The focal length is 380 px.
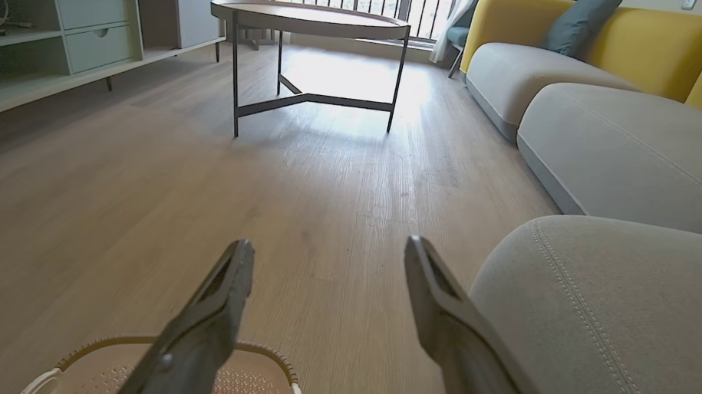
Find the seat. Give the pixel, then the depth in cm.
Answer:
(648, 327), 34.9 cm

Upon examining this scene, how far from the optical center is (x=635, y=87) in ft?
5.356

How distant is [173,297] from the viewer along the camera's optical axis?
735 millimetres

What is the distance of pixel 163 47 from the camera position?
1939 millimetres

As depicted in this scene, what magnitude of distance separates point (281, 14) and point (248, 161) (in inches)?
21.18

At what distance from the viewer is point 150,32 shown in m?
1.903

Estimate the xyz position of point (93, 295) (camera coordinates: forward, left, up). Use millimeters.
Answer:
(710, 506, -194)

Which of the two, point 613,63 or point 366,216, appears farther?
point 613,63

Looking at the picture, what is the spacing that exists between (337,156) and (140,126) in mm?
795

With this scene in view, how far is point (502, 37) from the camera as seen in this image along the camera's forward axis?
2.579 meters

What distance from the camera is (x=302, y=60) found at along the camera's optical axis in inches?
113.99

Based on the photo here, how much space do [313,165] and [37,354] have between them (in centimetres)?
91.8

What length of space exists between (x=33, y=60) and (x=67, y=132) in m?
0.296

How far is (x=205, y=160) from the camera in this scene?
4.136 feet

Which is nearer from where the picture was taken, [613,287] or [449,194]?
[613,287]

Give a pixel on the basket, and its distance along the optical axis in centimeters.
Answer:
(88, 372), 43.8 centimeters

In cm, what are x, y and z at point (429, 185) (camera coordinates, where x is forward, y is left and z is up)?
(131.1, -26.3, 3.8)

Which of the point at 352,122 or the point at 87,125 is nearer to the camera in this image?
the point at 87,125

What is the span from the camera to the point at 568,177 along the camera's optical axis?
1172 millimetres
